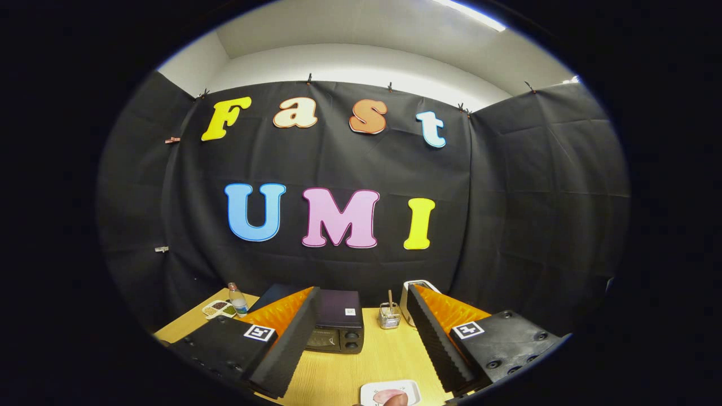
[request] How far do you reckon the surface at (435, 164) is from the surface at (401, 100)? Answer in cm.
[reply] It comes to 46.1 cm.
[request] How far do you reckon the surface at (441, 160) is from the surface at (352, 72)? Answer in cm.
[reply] It comes to 80.9 cm.
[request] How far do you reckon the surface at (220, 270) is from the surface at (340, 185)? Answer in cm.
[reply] It comes to 87.7 cm.
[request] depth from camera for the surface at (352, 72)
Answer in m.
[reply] I'd say 0.796 m.
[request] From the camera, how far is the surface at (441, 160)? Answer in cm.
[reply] Maybe 89.3 cm.
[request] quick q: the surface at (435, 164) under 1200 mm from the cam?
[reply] Yes.
